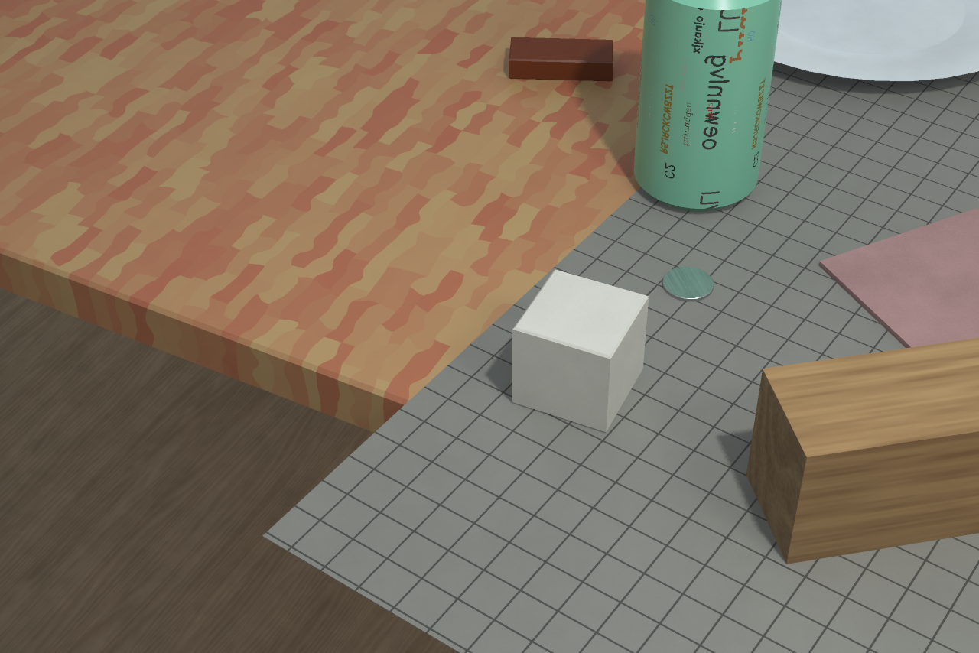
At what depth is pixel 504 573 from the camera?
583 mm

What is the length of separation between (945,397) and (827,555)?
0.257 ft

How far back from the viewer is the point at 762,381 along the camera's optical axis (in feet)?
1.913

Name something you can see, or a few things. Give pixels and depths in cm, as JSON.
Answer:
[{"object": "block", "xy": [561, 59], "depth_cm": 85.2}, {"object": "cube", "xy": [579, 349], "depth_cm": 61.6}]

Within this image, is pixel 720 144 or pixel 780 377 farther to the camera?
pixel 720 144

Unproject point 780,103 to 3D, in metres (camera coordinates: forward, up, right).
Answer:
(0.839, 0.127, 0.166)

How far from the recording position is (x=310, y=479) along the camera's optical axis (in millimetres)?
1820

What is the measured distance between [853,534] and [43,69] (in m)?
0.555

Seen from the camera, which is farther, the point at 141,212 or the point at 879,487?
the point at 141,212

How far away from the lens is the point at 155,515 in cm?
177.6

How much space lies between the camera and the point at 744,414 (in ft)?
2.128

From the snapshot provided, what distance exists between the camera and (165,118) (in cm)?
83.3

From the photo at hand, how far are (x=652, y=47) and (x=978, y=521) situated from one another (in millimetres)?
272

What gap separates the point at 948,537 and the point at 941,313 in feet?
0.456

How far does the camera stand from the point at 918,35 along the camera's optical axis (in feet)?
2.910

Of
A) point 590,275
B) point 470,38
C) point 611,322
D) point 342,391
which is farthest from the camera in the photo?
point 470,38

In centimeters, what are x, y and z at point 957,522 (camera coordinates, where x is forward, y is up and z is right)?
(58.9, -7.8, 18.7)

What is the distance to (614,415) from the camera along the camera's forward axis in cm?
64.5
